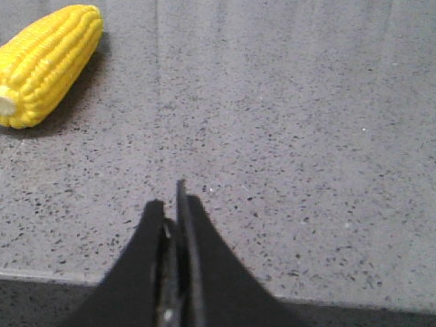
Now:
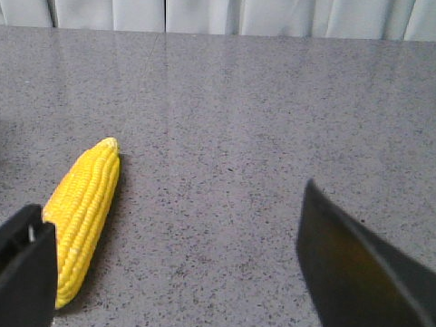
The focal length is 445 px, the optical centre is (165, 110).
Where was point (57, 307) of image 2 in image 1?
[26, 122]
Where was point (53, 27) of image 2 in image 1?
out of view
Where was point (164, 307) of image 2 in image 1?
[150, 130]
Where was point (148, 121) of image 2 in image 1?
[135, 11]
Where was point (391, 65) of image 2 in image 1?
out of view
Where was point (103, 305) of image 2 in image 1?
[81, 130]
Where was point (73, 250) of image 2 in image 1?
[45, 61]
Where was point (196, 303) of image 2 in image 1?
[186, 127]
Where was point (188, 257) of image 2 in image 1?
[177, 97]
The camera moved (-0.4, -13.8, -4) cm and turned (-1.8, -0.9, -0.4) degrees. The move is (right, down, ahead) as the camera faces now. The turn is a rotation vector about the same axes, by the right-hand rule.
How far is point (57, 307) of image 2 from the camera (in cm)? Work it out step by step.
Match in image 1: (26, 122)
Lens distortion: small
With the camera's turn undone = (26, 122) rotated by (1.8, 0.9, 0.4) degrees = (34, 107)
Parallax in y = 107 - 307 = -200 px
Pixels from centre = 107 - 110 = -3 px
Depth = (focal length * move down - pixels from centre * move ahead) / parallax = (445 * (-13.8) - (-3) * (-4)) / (-200) = (-6141 - 12) / (-200) = -6153 / (-200) = 30.8 cm
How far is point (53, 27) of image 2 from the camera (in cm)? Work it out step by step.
Match in image 1: out of view, so can't triangulate
Estimated depth: about 78.7 cm
